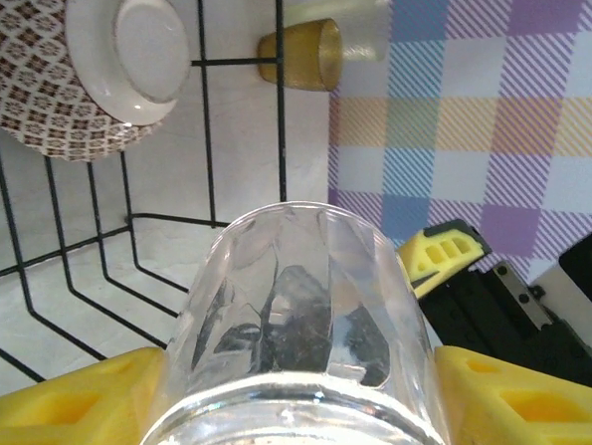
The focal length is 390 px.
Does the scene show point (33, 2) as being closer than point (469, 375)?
No

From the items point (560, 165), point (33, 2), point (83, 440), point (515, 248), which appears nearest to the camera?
point (83, 440)

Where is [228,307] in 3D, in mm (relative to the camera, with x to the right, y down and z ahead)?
(-13, 17, 77)

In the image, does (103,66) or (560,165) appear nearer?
(103,66)

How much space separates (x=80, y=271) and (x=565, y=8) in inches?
27.00

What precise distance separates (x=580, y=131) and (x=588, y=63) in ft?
0.32

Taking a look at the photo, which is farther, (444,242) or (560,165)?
(560,165)

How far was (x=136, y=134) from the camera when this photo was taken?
211 millimetres

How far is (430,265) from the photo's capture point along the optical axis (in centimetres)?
20.6

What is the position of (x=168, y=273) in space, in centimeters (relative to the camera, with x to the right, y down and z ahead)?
(-11.4, 4.5, 34.8)

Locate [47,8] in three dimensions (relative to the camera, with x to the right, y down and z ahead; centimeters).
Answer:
(-10.3, -8.9, 15.9)

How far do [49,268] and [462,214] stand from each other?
639 millimetres

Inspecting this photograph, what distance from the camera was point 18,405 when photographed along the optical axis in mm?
67

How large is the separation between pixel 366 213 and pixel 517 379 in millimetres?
706

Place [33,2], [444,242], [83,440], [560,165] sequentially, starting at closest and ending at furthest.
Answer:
[83,440]
[33,2]
[444,242]
[560,165]

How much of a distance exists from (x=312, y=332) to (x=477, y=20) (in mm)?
679

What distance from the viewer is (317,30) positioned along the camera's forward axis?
15.18 inches

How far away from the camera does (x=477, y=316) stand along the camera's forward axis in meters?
0.24

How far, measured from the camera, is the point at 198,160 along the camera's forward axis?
36.4cm

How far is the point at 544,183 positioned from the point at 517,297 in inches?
19.33

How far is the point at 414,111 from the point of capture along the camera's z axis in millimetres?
674

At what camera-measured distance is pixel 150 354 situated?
87mm

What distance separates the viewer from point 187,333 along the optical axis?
0.252 feet
